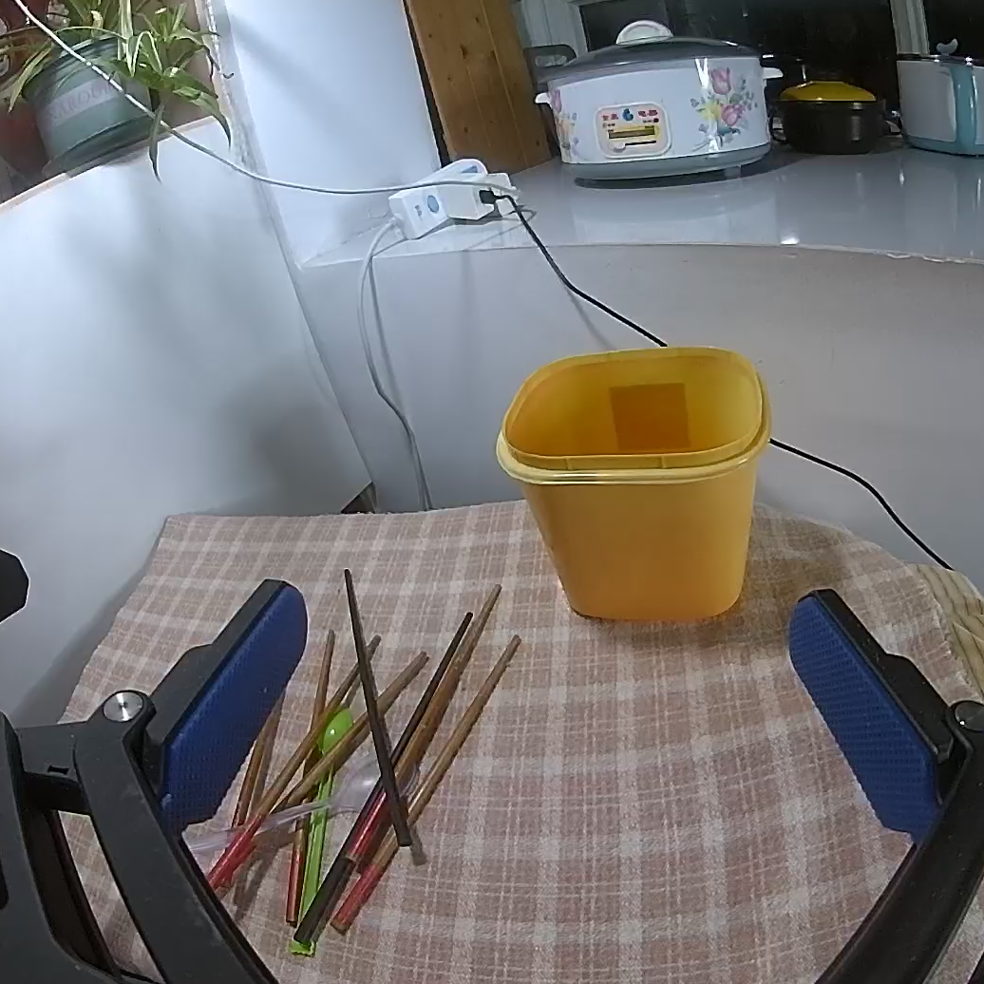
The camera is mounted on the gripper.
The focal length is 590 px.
1. Which side of the potted plant is the inner side, facing the rice cooker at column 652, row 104, in the image, right or left?
right
2. With zero at the image's left edge, would a horizontal ruler reading at the potted plant exceed one at the rice cooker?
no
3. Suppose a toy car drives from the yellow container at column 641, row 541 straight to the photo's right side. Does it have to cross the middle of the photo?
no
4. Of two statements, 'the yellow container at column 641, row 541 is left of the centre' and 'the yellow container at column 641, row 541 is right of the centre', which is false, the first or the second?
the first
